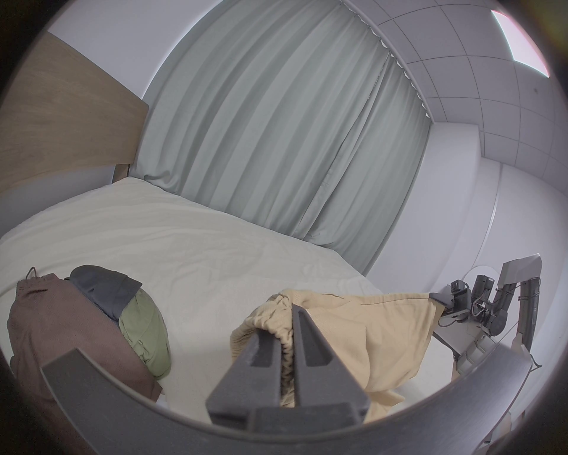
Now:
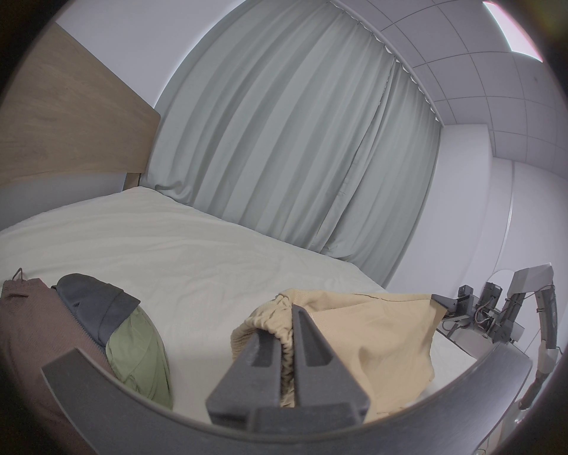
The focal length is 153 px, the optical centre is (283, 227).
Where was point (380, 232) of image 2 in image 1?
[362, 222]
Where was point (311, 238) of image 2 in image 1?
[294, 226]
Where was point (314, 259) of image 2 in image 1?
[297, 246]
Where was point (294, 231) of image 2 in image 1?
[278, 219]
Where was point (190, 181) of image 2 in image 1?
[178, 171]
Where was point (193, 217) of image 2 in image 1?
[182, 206]
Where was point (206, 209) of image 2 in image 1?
[194, 198]
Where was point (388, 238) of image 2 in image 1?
[370, 228]
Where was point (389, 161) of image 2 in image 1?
[374, 154]
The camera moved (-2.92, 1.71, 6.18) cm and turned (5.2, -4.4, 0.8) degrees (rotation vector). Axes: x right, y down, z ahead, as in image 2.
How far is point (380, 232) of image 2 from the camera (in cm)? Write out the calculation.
In image 1: (362, 222)
Lens distortion: too large to triangulate
Estimated depth ≈ 146.6 cm
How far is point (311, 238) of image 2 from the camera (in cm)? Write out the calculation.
In image 1: (294, 226)
Lens distortion: small
With the camera's turn undone = (294, 226) rotated by (-5.2, 4.4, -0.8) degrees = (306, 240)
Parallax in x = 306 - 311 = -5 px, too small to triangulate
Estimated depth ≈ 130.6 cm
